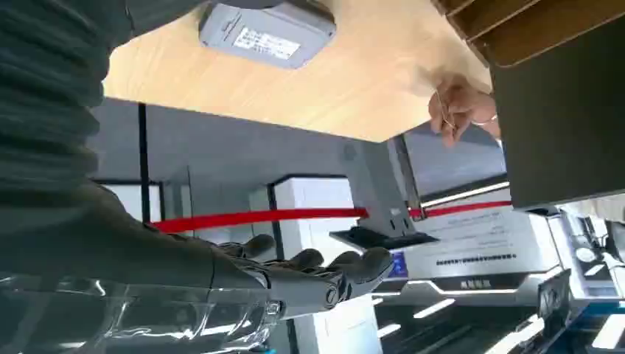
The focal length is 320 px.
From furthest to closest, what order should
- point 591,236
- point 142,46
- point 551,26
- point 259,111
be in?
1. point 591,236
2. point 259,111
3. point 142,46
4. point 551,26

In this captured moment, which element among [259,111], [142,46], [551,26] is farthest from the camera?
[259,111]

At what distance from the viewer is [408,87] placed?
0.547 meters

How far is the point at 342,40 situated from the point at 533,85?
0.218 m

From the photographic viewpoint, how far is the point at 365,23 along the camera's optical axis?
372mm

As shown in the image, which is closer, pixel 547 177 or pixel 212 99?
pixel 547 177

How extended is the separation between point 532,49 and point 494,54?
0.075 ft

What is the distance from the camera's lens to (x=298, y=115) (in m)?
0.605

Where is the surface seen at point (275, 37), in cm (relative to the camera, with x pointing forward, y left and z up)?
(34.5, 4.0, 15.4)

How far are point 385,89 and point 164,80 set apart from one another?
348mm

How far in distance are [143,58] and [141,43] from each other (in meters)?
0.025

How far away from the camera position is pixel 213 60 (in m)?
0.407

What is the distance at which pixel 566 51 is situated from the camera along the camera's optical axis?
10.06 inches

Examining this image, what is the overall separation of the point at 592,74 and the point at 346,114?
42.2cm

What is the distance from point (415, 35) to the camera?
40.0cm

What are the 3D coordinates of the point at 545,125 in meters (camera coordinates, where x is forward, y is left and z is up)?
(0.261, -0.192, 0.045)

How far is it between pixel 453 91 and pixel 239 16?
1.290 ft

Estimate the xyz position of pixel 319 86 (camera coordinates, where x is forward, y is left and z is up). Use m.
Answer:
(0.503, -0.011, 0.147)

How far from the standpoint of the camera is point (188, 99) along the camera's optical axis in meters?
0.491

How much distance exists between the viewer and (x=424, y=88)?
566 mm

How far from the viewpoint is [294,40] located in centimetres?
35.3

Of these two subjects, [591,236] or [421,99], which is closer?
[421,99]
